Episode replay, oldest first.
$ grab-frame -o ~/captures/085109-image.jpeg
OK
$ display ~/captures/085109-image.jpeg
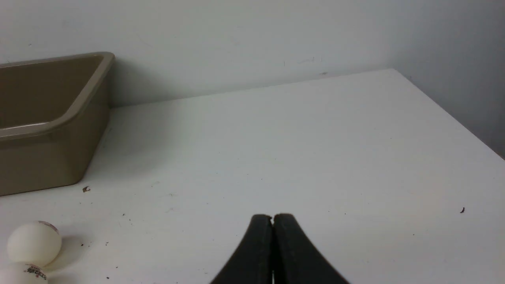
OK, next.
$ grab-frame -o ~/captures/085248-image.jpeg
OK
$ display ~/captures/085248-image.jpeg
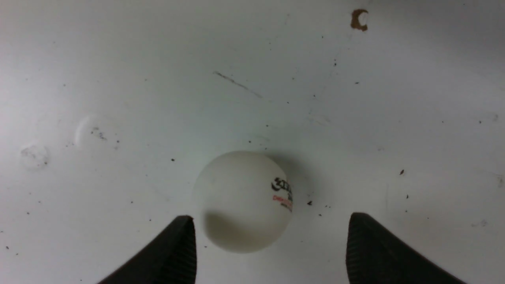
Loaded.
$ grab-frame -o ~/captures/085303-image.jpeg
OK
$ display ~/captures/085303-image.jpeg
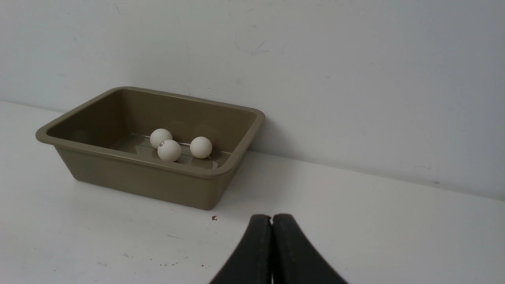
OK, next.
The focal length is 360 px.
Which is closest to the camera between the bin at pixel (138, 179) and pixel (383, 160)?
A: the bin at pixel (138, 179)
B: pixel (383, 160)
A: the bin at pixel (138, 179)
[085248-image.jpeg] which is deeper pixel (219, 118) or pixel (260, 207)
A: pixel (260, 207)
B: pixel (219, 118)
B: pixel (219, 118)
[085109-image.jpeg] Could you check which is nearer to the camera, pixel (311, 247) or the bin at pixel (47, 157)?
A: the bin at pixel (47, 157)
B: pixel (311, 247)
B: pixel (311, 247)
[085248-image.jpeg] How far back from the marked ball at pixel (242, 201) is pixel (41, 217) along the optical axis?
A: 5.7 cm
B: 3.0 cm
B: 3.0 cm
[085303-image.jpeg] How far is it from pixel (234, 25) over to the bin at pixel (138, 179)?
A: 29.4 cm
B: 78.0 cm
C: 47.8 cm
A: 29.4 cm
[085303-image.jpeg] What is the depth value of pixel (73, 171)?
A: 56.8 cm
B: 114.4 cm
A: 56.8 cm
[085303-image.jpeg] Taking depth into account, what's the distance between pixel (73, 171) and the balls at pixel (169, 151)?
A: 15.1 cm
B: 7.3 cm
A: 15.1 cm
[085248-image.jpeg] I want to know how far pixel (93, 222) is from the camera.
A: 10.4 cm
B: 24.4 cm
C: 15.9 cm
C: 15.9 cm
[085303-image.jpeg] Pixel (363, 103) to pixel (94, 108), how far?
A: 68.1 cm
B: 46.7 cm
B: 46.7 cm
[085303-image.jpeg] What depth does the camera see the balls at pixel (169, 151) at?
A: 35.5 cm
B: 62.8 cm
B: 62.8 cm
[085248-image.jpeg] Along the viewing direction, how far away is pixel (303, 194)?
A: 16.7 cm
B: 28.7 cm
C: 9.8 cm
A: 16.7 cm
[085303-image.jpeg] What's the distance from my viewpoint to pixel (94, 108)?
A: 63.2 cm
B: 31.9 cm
A: 63.2 cm
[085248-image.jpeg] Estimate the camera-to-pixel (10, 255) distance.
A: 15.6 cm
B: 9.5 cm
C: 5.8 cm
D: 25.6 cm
A: 15.6 cm
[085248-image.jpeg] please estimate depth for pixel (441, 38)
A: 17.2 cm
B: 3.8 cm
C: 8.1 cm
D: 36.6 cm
A: 17.2 cm
